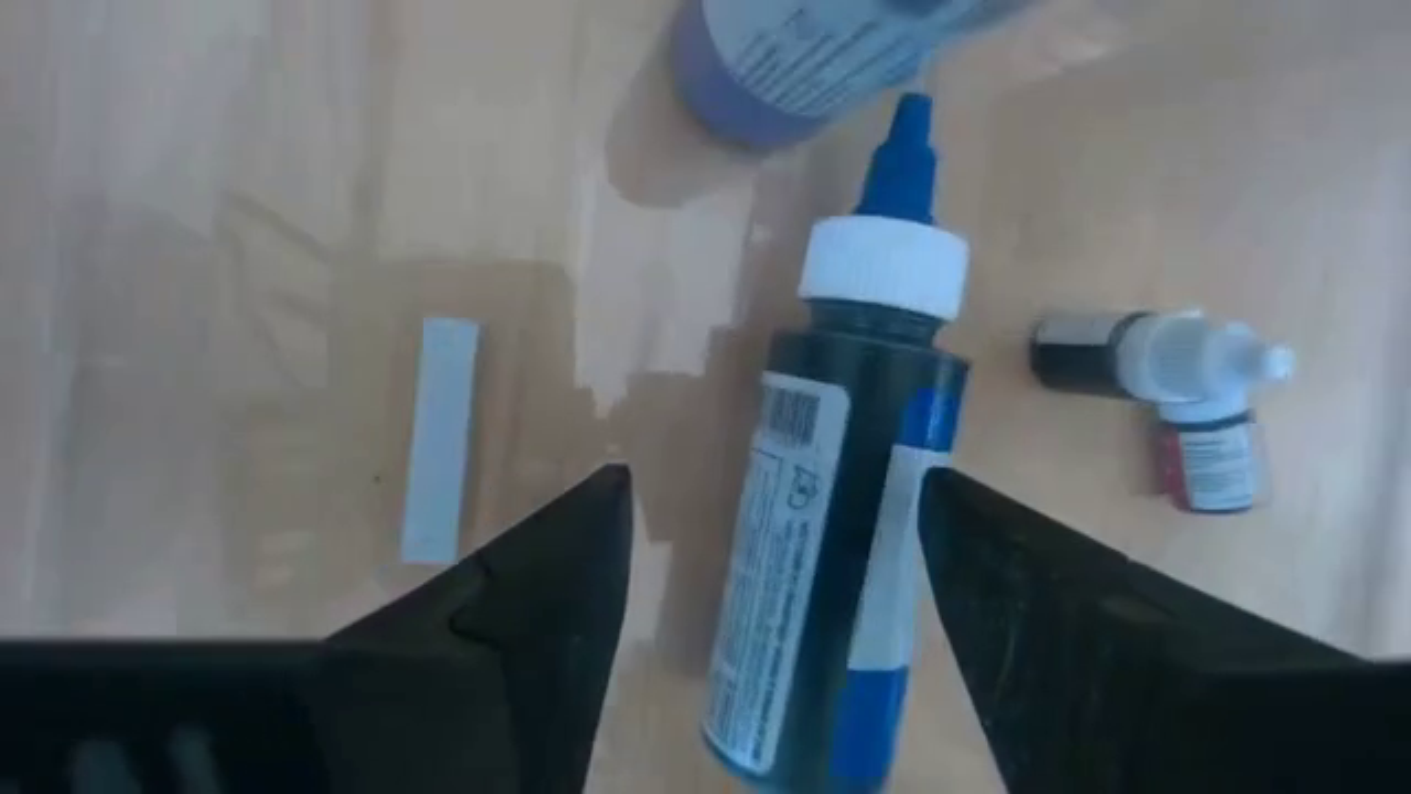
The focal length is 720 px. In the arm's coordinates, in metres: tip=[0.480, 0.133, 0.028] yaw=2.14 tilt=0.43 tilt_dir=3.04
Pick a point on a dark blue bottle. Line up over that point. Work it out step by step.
Dark blue bottle: at (838, 554)
Where the gripper would land: (765, 512)
Offset right in the image ≈ 0.009 m
Offset up in the image ≈ -0.006 m
Image right, in the arm's axes = (cos(yaw), sin(yaw)) = (cos(2.14), sin(2.14)) = (-0.539, 0.842)
Image up, in the arm's axes = (-sin(yaw), cos(yaw)) = (-0.842, -0.539)
Move = offset right × image right + offset up × image up = 0.009 × (-0.539, 0.842) + (-0.006) × (-0.842, -0.539) = (0.000, 0.011) m
Target = tip + move = (0.480, 0.133) + (0.000, 0.011) = (0.480, 0.144) m
Distance to move = √(0.000² + 0.011²) = 0.011 m
Lined up already (within 0.02 m)? 0.011 < 0.02, so yes
